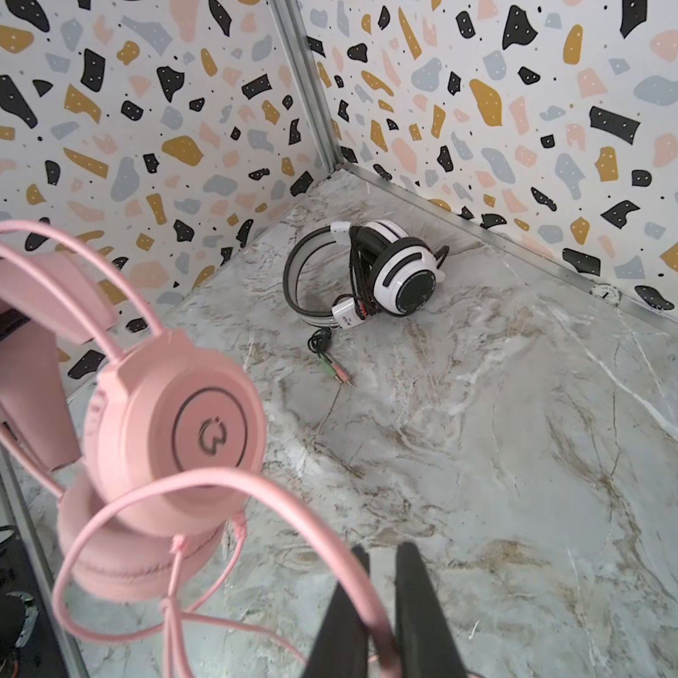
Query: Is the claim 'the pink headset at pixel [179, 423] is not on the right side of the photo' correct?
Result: yes
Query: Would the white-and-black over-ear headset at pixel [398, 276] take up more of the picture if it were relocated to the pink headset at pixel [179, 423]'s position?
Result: yes
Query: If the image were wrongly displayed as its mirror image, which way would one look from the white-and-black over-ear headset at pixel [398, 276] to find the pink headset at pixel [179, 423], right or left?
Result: right
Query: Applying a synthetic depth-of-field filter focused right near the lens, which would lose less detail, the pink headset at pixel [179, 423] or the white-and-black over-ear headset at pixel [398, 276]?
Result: the pink headset
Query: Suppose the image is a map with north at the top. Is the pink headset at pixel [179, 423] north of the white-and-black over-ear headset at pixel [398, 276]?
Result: no
